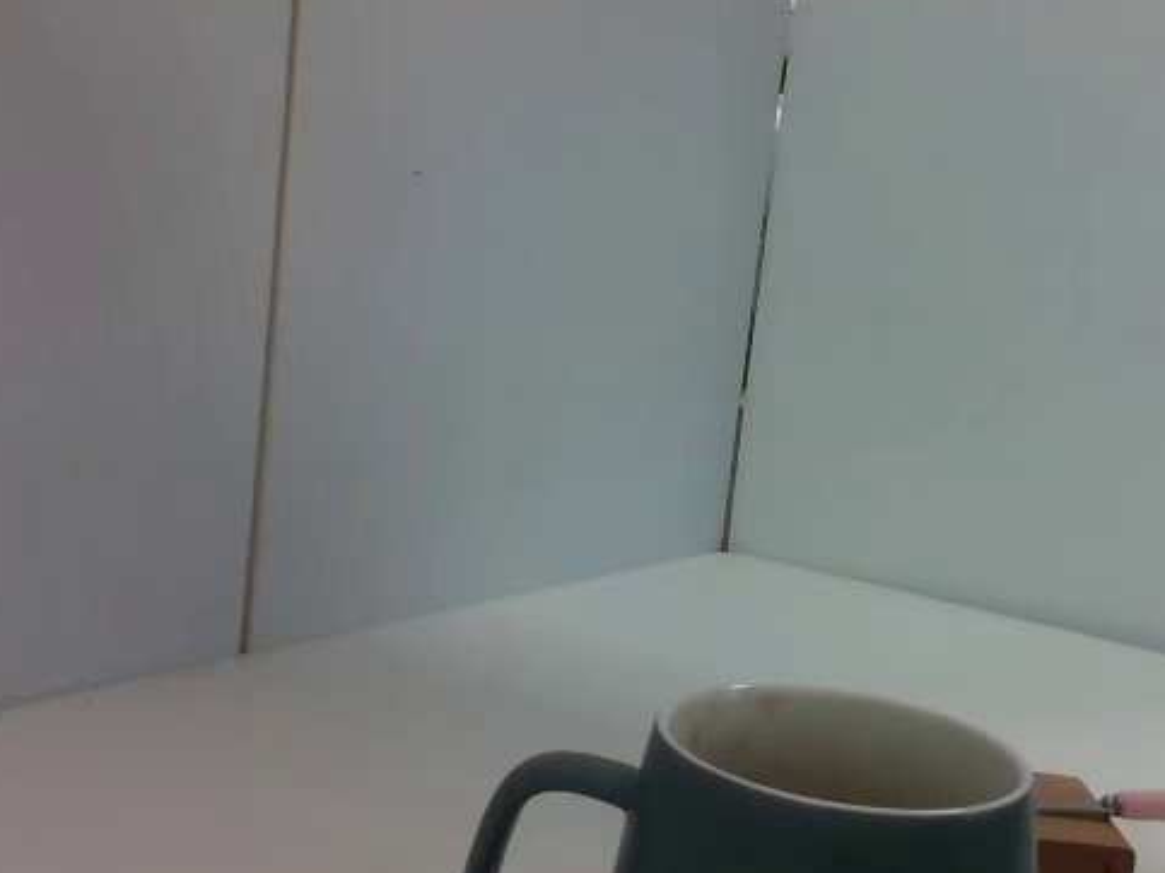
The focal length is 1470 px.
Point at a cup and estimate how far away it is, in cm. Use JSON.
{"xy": [826, 845], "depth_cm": 26.9}
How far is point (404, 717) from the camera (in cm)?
57.6
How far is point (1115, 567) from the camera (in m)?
0.879
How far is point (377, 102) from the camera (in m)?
0.639
